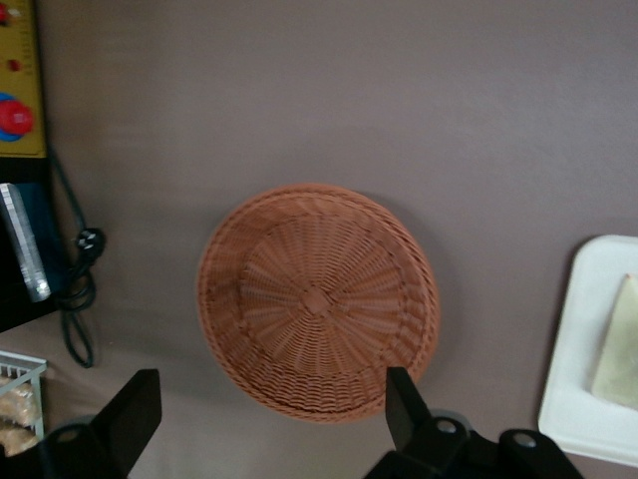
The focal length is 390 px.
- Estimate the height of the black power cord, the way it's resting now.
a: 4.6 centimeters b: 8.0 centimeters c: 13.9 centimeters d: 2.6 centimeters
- d
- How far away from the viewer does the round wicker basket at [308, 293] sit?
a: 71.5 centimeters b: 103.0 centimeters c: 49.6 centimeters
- c
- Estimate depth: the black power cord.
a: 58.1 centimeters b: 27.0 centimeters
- a
